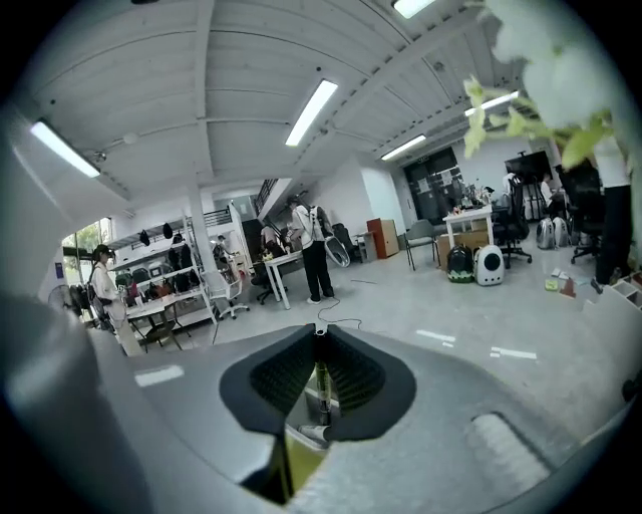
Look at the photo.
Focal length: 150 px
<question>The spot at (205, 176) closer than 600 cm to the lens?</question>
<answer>Yes</answer>
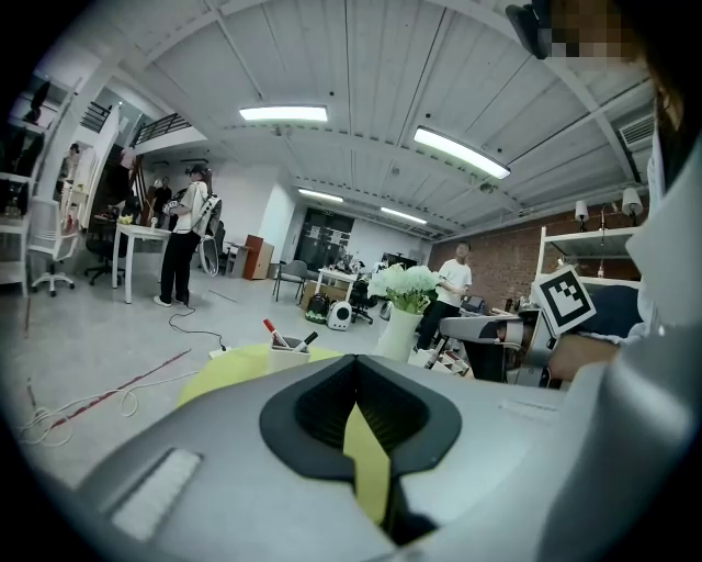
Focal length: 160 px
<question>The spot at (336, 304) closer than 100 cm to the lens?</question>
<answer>No</answer>
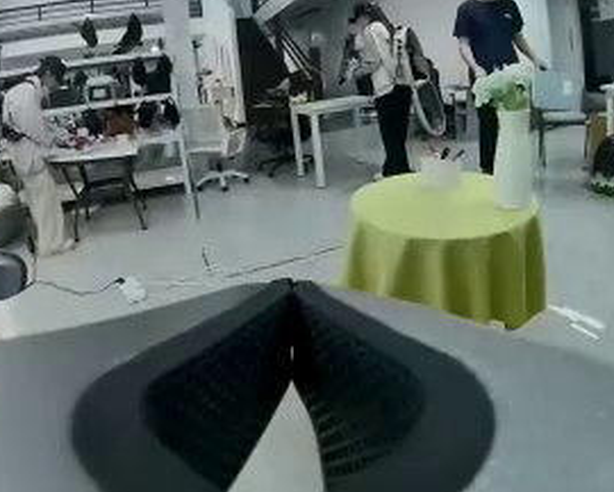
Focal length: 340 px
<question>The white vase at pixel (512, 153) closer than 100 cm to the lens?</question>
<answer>Yes</answer>
